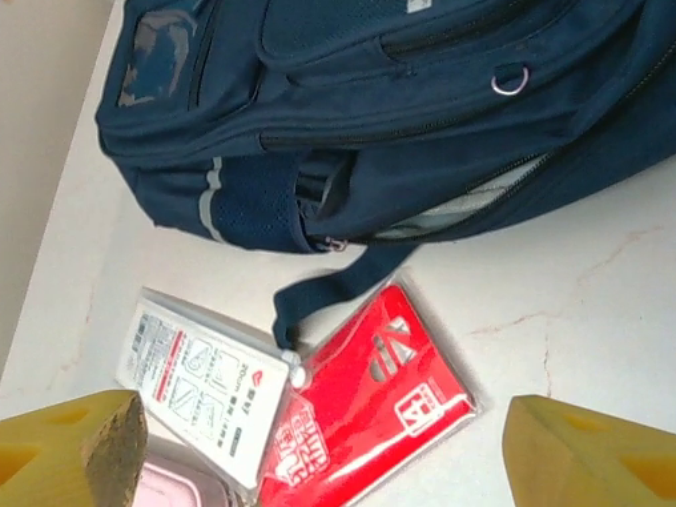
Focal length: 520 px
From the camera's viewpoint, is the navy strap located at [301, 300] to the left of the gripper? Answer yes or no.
Yes
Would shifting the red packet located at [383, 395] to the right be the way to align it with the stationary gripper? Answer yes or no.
No
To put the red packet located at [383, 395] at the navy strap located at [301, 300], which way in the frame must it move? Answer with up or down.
up
